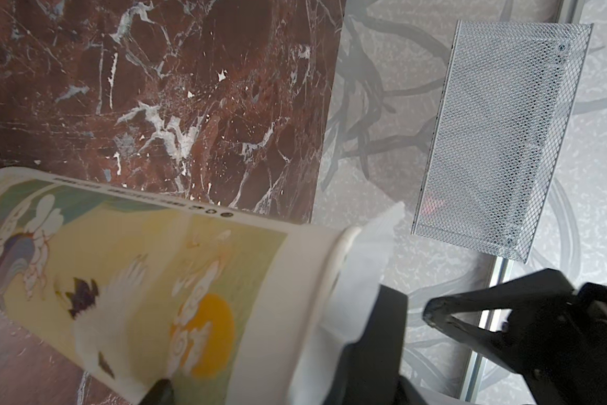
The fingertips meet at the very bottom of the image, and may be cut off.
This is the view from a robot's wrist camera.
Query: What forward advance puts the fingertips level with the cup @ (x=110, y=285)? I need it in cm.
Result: 2.2 centimeters
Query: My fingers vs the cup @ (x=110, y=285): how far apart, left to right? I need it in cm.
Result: 5.0 centimeters left
